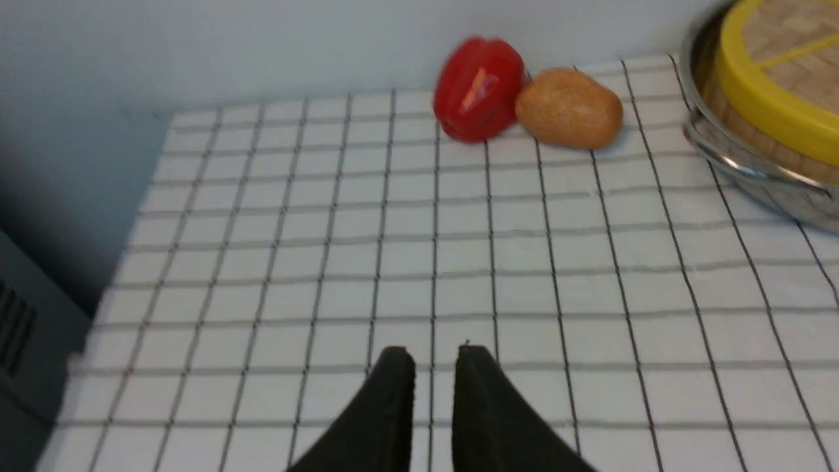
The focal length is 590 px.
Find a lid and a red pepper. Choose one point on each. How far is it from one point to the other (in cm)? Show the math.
Lid: pixel (779, 41), depth ~ 43.1 cm
Red pepper: pixel (482, 80), depth ~ 51.5 cm
Gap across the image ~ 20.7 cm
Depth gap = 51.5 - 43.1 = 8.4 cm
Distance = sqrt(gap across the image**2 + depth gap**2) = sqrt(20.7**2 + 8.4**2) = 22.3 cm
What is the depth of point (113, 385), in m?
0.445
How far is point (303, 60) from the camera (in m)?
0.610
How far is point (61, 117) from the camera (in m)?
0.662
